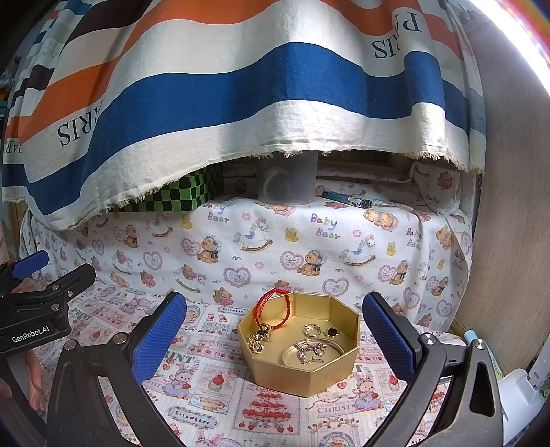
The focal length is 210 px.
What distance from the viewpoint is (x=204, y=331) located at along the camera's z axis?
0.228m

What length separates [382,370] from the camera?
0.164m

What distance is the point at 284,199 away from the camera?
25.6 centimetres

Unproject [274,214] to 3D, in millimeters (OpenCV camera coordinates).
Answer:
(-1, -20, 242)

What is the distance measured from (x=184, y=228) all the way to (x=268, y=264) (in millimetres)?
118

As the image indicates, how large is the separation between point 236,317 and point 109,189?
217 millimetres

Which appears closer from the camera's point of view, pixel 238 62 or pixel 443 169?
pixel 238 62

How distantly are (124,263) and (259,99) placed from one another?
311 mm

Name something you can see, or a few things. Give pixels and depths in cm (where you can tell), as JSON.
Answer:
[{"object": "wooden wall", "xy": [508, 240]}, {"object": "red cord bracelet", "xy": [275, 306]}, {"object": "green checked box", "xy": [178, 196], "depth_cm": 22.0}, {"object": "gold chain", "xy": [259, 338]}, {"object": "gold octagonal box", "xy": [309, 374], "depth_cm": 13.4}, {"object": "pen", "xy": [347, 199], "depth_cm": 26.8}]

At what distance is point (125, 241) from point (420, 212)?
0.431 metres

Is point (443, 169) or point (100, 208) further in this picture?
point (443, 169)

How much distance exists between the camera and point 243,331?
0.660 feet

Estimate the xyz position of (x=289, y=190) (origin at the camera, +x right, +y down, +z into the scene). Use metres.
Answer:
(0.017, -0.050, 0.253)

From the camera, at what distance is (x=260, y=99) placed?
178 mm

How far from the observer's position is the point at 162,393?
0.132 m

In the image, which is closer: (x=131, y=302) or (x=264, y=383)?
(x=264, y=383)

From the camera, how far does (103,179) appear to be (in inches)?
6.32

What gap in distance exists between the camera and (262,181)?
0.259 m
